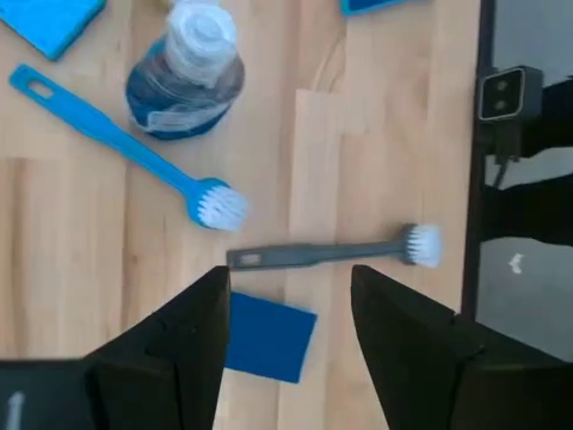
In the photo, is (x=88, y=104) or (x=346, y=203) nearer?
(x=88, y=104)

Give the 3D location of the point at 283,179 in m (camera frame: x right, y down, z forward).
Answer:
(-0.003, -0.031, 0.343)

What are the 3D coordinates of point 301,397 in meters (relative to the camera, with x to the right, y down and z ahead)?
(0.013, 0.168, 0.355)

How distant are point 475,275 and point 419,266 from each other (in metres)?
0.072

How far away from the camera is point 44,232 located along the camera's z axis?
27.8 cm

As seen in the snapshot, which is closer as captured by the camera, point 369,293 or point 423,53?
point 369,293

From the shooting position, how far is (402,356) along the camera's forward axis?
77 millimetres

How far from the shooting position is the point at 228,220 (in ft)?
0.959

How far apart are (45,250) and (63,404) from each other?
29.4 cm

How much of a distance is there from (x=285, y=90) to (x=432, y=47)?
164 mm

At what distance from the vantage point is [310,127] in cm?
35.0

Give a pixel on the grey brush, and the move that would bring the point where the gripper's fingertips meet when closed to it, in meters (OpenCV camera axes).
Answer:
(333,252), offset (0.039, 0.013, 0.234)

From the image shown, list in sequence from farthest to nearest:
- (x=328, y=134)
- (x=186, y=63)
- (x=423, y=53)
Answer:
(x=423, y=53), (x=328, y=134), (x=186, y=63)

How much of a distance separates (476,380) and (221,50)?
148 millimetres

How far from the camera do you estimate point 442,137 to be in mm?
400

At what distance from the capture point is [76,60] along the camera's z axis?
0.927 ft

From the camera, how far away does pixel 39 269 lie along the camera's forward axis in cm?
27.7

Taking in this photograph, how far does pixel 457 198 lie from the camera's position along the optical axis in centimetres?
41.0
